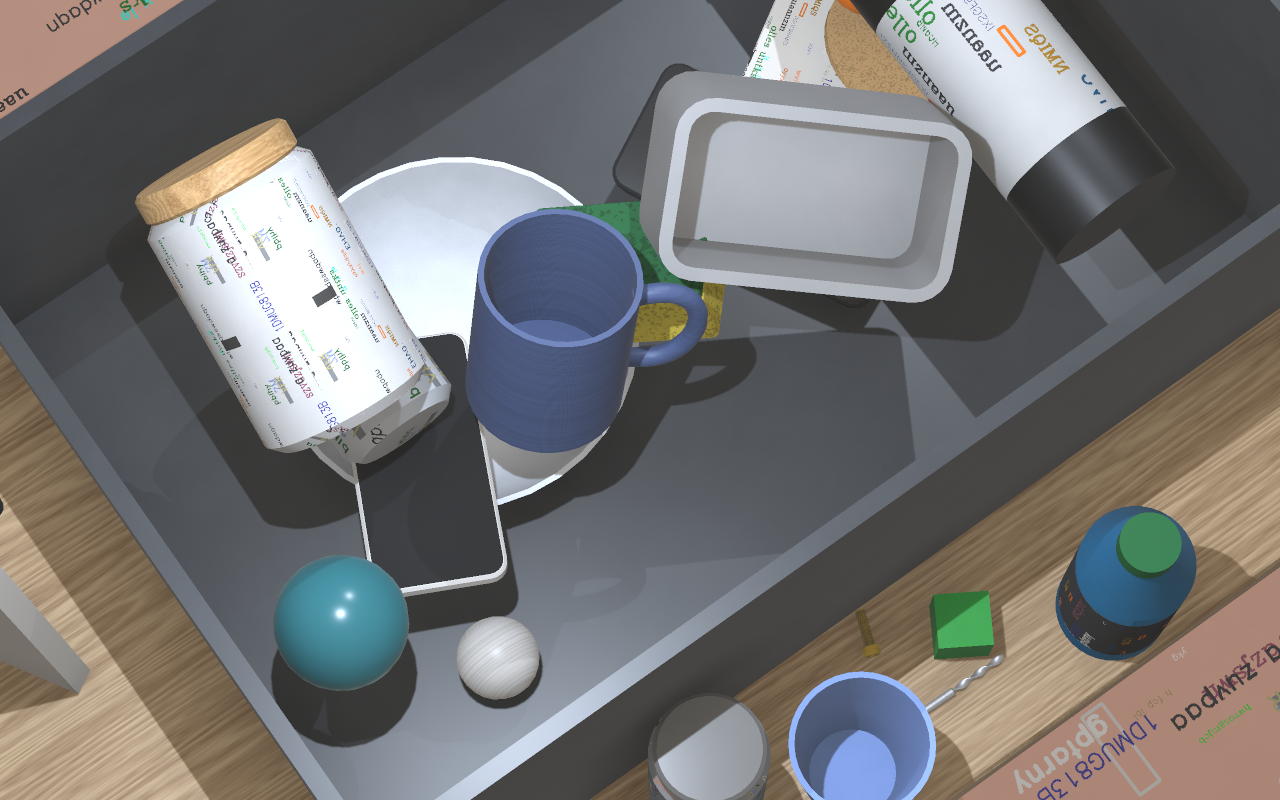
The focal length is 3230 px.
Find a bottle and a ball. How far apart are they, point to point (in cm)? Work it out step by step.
Bottle: pixel (1125, 582), depth ≈ 158.1 cm
Ball: pixel (341, 622), depth ≈ 155.7 cm
Offset in the image plane ≈ 38.2 cm
Depth offset = 158.1 - 155.7 = 2.4 cm
Straight-line distance = sqrt(offset in the image plane^2 + depth offset^2) = sqrt(38.2^2 + 2.4^2) = 38.3 cm
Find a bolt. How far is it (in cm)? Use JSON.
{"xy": [867, 635], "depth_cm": 169.0}
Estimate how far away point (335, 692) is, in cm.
168.8
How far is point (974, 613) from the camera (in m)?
1.67
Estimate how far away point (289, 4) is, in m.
1.62
